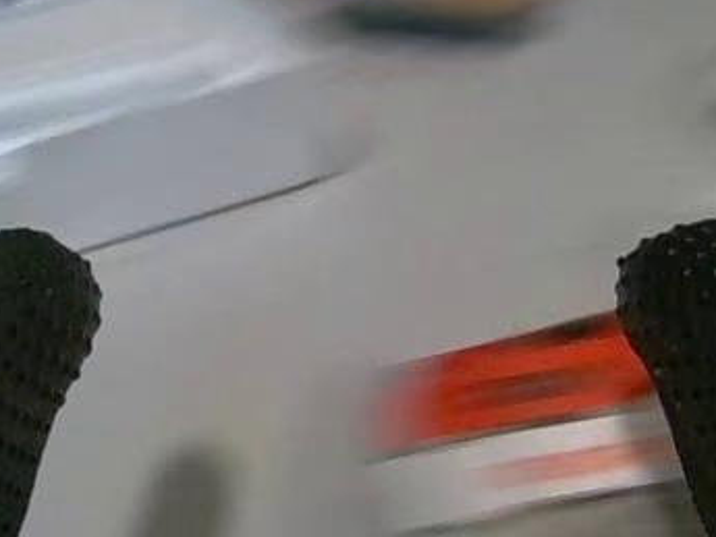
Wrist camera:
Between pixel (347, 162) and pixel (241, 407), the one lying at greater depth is pixel (347, 162).
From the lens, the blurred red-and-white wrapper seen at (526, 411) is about 5.7 inches away.
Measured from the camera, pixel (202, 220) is 9.0 inches away.
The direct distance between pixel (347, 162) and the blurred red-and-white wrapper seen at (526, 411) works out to 4.6 inches.
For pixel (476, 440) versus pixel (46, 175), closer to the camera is pixel (476, 440).
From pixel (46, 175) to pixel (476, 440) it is 5.0 inches.
